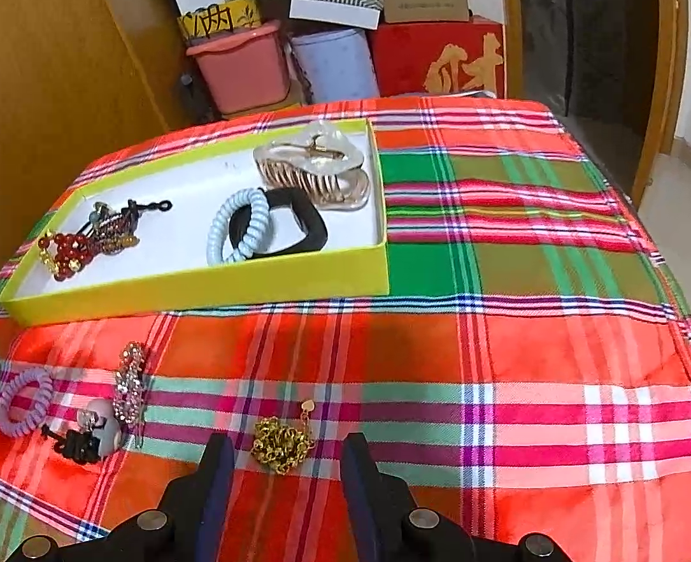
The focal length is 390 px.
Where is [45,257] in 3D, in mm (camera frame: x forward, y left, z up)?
(237, 227, 28)

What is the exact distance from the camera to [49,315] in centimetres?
21.5

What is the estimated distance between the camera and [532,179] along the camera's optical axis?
0.857 feet

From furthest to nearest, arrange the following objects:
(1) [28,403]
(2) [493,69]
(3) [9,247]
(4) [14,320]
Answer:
(2) [493,69] > (3) [9,247] > (4) [14,320] > (1) [28,403]

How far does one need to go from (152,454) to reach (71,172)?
2.677 ft

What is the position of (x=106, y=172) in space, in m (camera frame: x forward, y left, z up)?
(0.403, 0.283, 0.145)

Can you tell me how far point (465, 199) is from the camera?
0.826ft

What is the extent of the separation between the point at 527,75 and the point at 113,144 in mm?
1594

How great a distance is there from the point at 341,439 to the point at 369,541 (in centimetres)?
7.6

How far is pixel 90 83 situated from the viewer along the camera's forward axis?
57.0 centimetres

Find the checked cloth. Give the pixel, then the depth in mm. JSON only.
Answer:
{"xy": [510, 353], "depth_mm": 167}

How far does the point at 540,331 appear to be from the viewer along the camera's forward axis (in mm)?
173

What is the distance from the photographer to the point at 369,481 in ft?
0.29

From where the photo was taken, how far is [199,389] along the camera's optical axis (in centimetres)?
17.4

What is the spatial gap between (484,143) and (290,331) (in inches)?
9.23

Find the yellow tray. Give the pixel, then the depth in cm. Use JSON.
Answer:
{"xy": [223, 293], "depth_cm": 20.1}

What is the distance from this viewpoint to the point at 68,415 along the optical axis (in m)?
0.17

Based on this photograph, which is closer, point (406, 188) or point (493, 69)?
point (406, 188)

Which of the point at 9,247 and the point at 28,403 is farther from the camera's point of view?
the point at 9,247
